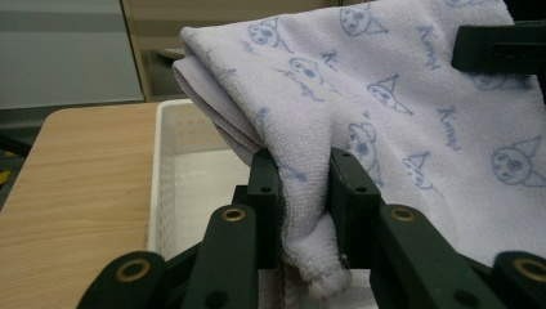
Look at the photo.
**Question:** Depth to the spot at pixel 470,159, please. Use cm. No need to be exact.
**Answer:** 16 centimetres.

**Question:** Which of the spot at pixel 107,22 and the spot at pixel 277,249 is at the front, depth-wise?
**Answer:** The spot at pixel 277,249.

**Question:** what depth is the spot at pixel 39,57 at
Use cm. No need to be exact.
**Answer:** 111 centimetres.

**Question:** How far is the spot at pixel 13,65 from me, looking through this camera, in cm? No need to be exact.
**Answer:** 110 centimetres.

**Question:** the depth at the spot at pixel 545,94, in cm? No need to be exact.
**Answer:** 15 centimetres.

